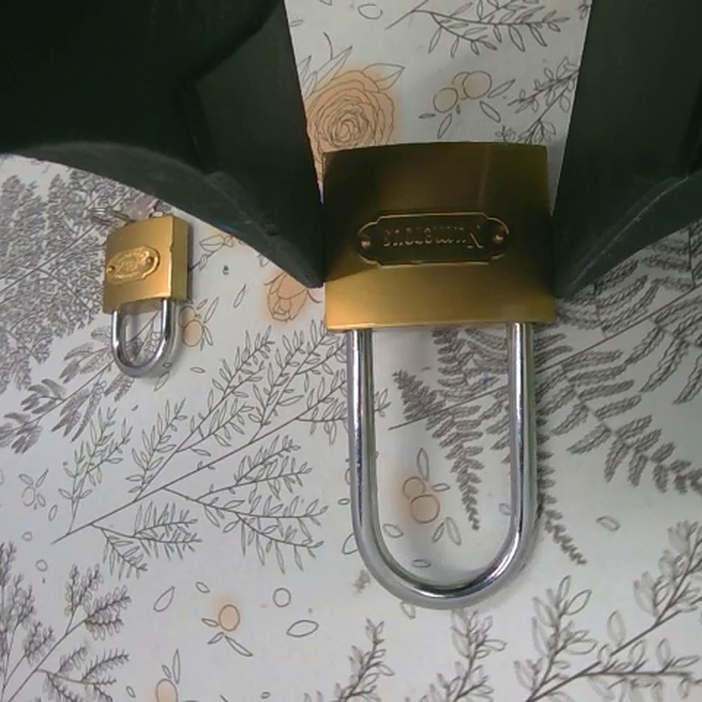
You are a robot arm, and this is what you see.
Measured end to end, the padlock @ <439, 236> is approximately 4.5 in.
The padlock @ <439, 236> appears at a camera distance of 5.4 in.
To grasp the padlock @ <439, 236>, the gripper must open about 1.8 in.
